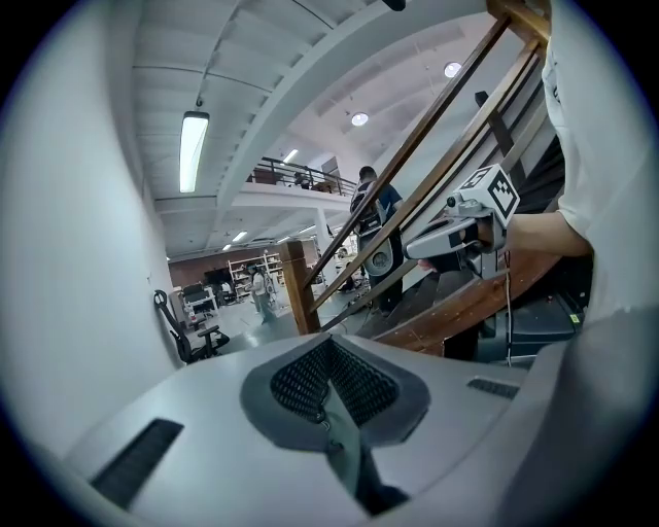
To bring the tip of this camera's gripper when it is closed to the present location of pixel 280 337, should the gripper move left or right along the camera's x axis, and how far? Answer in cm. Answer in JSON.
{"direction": "left", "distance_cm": 77.6}

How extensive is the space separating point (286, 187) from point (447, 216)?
376.5cm

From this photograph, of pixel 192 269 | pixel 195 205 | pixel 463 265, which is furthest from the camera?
pixel 192 269

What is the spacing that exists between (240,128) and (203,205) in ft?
5.81

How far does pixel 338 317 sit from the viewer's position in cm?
106.5

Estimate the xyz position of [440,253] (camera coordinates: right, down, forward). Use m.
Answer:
(0.149, -0.010, 0.183)

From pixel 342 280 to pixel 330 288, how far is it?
0.13 meters

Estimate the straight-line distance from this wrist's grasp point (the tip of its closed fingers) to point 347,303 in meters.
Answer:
3.15

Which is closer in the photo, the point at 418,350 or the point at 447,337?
the point at 447,337

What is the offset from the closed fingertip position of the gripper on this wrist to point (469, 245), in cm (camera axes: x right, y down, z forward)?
(19.3, -7.6, 6.9)

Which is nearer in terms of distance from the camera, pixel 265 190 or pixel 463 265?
pixel 463 265

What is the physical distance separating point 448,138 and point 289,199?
3.24m

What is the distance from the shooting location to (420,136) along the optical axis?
1.702ft

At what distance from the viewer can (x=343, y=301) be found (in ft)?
10.83

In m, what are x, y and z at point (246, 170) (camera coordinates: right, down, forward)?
(-1.037, -1.151, 1.669)

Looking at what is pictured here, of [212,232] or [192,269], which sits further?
[192,269]

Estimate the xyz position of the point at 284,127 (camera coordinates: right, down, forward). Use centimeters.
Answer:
(-41.3, -125.7, 115.9)

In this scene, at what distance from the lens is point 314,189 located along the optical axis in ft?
15.30

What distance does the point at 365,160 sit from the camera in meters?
6.27

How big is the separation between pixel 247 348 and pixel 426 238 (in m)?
2.64

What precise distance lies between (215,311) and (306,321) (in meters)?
5.23

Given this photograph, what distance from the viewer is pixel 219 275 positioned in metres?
5.28

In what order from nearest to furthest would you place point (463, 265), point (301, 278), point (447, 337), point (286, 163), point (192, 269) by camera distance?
point (463, 265)
point (447, 337)
point (301, 278)
point (286, 163)
point (192, 269)

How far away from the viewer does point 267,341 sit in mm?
2185

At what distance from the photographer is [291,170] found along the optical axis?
401.6cm

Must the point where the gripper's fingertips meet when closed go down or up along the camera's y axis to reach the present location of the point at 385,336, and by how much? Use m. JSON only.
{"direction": "down", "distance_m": 0.442}

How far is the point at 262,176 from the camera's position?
130.37 inches
